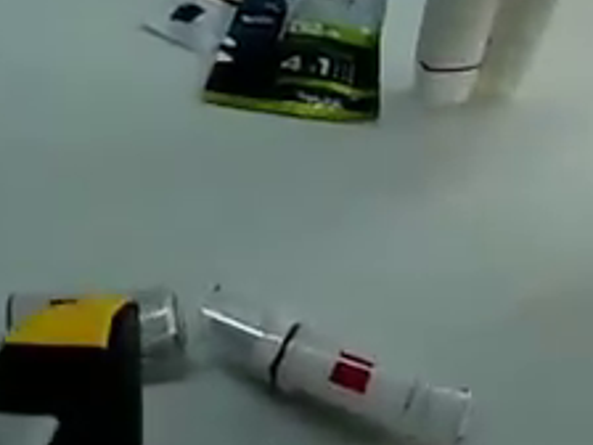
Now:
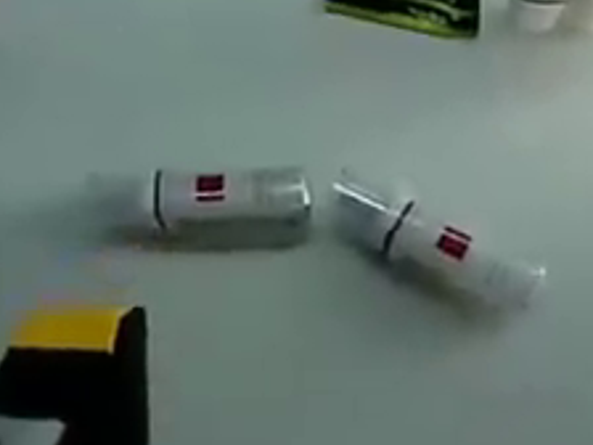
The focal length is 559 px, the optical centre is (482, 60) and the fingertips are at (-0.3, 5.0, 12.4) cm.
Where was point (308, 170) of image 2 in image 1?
[174, 291]
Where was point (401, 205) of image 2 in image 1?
[283, 329]
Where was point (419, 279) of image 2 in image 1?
[322, 412]
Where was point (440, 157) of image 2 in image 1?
[335, 265]
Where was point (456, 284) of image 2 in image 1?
[364, 418]
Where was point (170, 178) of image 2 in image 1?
[23, 302]
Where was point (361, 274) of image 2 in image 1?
[254, 408]
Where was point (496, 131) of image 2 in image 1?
[401, 227]
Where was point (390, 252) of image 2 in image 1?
[280, 385]
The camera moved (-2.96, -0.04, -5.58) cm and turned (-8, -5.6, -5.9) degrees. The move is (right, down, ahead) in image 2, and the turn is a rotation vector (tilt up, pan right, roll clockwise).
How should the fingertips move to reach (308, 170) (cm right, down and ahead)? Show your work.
In image 1: (174, 291)
Lens distortion: too large to triangulate
Depth by eye ≈ 30.9 cm
Right of the camera ≈ -10.1 cm
Down from the camera ≈ 6.4 cm
From the fingertips = (right, down, depth) - fingertips = (-10.1, 6.4, 30.9) - (-0.3, 5.0, 12.4) = (-9.8, 1.4, 18.5) cm
Between the fingers? no
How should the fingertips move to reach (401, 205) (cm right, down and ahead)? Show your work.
In image 1: (283, 329)
Lens distortion: too large to triangulate
Depth by eye ≈ 28.3 cm
Right of the camera ≈ -4.2 cm
Down from the camera ≈ 7.5 cm
From the fingertips = (right, down, depth) - fingertips = (-4.2, 7.5, 28.3) - (-0.3, 5.0, 12.4) = (-3.9, 2.5, 15.9) cm
Between the fingers? no
